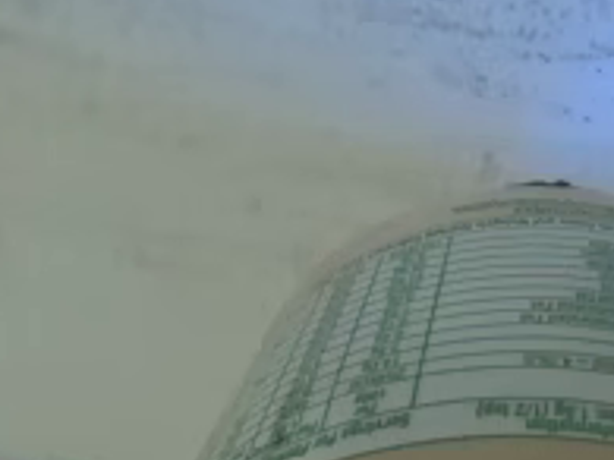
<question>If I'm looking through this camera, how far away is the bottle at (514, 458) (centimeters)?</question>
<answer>It's 6.5 cm away.</answer>
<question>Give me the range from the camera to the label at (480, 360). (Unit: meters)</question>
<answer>Its depth is about 0.076 m.</answer>
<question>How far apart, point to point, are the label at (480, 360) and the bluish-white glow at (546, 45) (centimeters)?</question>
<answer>Looks like 11.0 cm.</answer>
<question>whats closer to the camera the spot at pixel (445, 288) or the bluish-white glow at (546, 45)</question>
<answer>The spot at pixel (445, 288) is closer.</answer>
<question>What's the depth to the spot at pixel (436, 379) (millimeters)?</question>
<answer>It's roughly 75 mm from the lens.</answer>
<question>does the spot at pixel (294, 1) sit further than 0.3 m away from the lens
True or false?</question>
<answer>false</answer>
